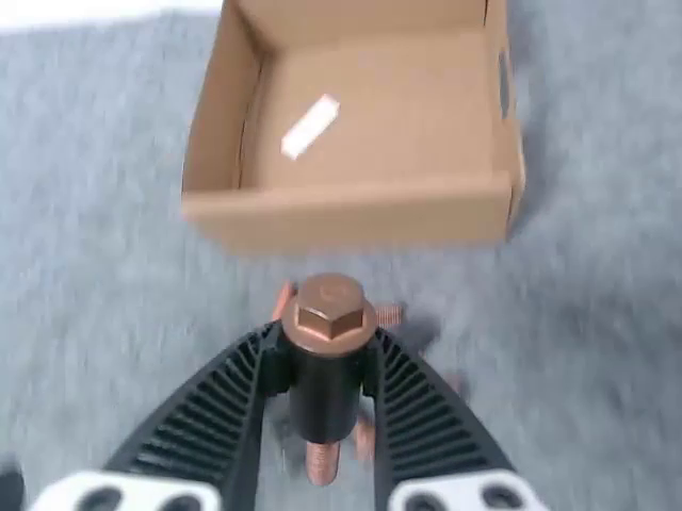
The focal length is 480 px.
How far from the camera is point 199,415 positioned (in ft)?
0.294

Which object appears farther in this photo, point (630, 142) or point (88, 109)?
point (88, 109)

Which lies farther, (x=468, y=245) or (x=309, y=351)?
(x=468, y=245)

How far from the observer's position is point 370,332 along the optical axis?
0.352 feet

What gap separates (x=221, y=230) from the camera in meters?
0.289

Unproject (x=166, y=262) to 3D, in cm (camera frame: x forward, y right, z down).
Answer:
(34.7, -13.3, 0.5)

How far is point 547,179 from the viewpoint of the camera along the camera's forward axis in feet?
1.008

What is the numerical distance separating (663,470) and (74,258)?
40.0cm

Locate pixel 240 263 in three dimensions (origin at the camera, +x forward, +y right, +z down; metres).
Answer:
(0.333, -0.077, 0.005)

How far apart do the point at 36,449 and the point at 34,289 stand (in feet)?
0.391

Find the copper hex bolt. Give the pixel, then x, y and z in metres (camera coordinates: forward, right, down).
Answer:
(328, 312), at (0.102, -0.005, 0.012)

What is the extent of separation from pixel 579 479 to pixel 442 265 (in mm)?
134

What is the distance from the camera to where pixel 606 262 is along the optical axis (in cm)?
27.8

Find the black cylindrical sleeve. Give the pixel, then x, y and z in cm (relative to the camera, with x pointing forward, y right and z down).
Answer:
(323,389), at (10.8, -0.6, 3.0)

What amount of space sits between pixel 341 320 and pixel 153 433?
4.1 cm

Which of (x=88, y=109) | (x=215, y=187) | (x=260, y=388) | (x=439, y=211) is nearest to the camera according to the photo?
(x=260, y=388)

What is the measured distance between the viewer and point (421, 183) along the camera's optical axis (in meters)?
0.247

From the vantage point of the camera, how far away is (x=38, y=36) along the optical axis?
20.06 inches

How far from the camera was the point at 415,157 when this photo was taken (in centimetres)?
33.4
